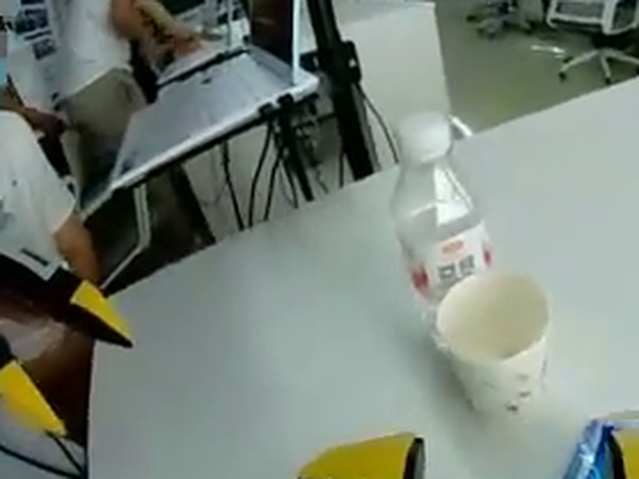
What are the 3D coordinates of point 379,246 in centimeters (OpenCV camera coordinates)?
(6.0, 0.7, 48.7)

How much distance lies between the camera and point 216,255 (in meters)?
0.58

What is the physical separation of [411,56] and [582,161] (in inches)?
60.28

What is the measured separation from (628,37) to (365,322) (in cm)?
314.8

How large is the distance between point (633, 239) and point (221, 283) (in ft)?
1.39

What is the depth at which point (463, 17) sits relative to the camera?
4.38 metres

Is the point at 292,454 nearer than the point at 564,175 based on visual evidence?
Yes

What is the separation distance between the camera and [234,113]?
0.52 m

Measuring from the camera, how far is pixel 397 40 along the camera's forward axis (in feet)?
6.01

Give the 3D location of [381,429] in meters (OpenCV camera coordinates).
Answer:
(0.035, 0.128, 0.311)

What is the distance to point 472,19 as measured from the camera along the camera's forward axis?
171.32 inches

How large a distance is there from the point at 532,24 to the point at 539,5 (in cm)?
20.7

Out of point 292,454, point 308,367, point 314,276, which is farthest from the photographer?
point 314,276

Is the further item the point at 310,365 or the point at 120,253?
the point at 120,253

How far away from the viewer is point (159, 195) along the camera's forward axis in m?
1.77

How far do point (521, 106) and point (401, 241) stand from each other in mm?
2558

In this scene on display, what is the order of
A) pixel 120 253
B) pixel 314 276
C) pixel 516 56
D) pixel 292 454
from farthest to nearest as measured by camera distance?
1. pixel 516 56
2. pixel 120 253
3. pixel 314 276
4. pixel 292 454

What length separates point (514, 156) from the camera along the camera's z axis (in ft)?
1.81

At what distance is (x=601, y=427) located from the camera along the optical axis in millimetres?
217

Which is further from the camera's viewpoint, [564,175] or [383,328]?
[564,175]

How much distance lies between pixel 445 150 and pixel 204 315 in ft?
1.06

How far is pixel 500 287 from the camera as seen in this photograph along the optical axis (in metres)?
0.28

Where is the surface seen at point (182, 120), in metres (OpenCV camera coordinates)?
(-0.184, -0.144, 0.595)
